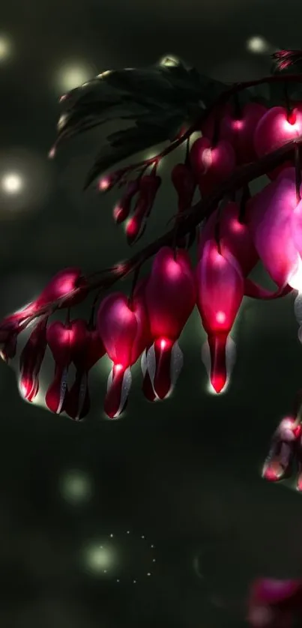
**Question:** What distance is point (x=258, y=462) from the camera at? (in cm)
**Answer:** 19.7cm.

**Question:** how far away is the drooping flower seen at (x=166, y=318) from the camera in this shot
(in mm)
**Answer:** 195mm.

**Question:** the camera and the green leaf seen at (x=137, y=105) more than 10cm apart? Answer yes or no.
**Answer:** Yes.

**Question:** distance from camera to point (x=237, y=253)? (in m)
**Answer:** 0.193m.

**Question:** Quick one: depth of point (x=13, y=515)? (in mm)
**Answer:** 203mm.

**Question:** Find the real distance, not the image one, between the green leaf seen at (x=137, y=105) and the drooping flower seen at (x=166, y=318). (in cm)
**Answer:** 4.3cm.

